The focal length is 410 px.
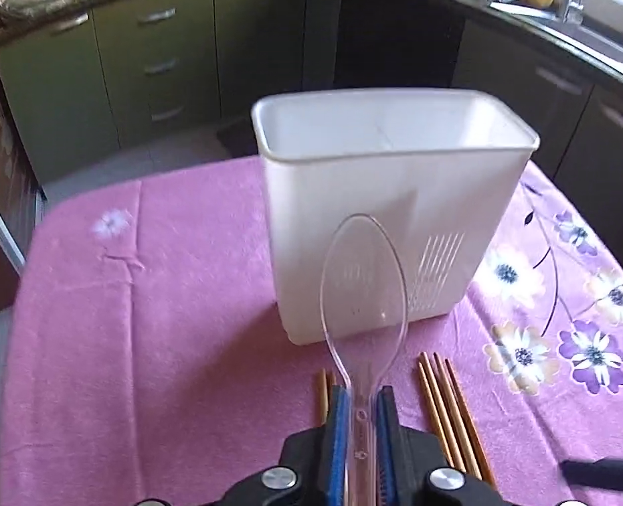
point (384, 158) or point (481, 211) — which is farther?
point (481, 211)

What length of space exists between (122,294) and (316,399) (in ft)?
0.601

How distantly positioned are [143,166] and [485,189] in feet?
5.845

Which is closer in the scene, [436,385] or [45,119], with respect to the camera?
[436,385]

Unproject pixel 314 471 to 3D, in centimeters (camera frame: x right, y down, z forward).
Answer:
(0.0, 4.7, 8.0)

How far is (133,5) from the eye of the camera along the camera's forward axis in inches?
48.78

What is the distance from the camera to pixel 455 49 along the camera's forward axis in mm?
990

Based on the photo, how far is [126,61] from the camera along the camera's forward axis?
1.386 m

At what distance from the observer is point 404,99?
22.2 cm

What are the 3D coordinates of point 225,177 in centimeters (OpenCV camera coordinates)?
(-9.2, -8.1, 42.6)

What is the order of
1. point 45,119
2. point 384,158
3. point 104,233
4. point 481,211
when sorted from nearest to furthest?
point 384,158, point 481,211, point 104,233, point 45,119

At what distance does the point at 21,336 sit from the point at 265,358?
0.728ft

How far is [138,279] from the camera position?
330mm

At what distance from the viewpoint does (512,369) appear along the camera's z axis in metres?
0.272

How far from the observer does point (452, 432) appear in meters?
0.238

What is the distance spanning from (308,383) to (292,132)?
16.1 centimetres

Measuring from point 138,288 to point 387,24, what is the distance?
4.047 feet

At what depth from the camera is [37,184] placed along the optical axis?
1507 mm

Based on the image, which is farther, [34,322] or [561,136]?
[561,136]

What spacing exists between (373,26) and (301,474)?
1458 millimetres

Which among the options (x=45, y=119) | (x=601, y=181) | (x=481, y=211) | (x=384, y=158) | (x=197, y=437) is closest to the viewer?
(x=384, y=158)

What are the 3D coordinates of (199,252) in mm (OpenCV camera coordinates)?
(-98, -2, 350)

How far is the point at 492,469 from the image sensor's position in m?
0.218
